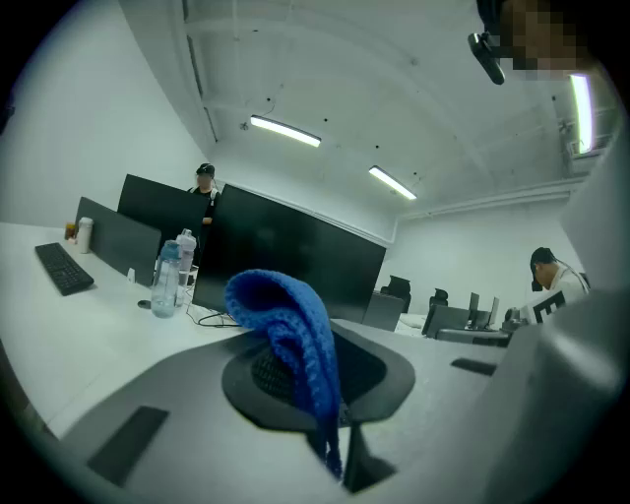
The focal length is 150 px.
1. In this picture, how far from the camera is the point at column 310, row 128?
That's 2.33 m.
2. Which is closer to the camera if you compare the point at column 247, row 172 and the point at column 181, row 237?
That would be the point at column 181, row 237.
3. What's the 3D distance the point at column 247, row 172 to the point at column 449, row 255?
roughly 4.70 m
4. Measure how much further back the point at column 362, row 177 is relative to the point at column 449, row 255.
Around 0.83 m deeper.
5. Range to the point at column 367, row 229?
It's about 3.84 m away.
